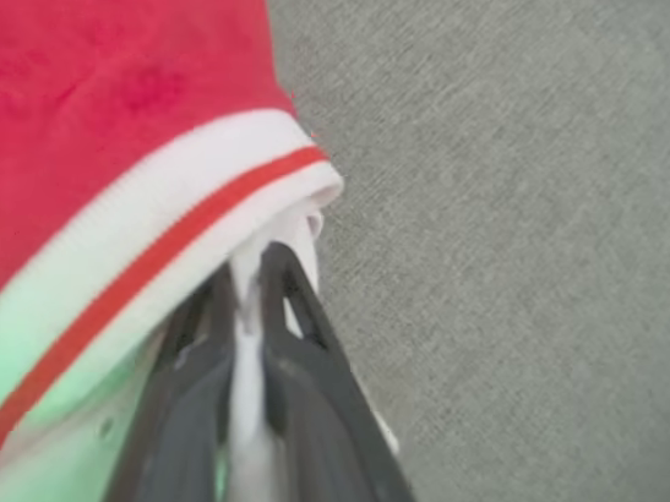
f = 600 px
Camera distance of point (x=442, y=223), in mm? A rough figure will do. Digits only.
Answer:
172
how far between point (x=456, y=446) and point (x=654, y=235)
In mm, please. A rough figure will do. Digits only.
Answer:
94
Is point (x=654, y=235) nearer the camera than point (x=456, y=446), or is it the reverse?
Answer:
point (x=456, y=446)
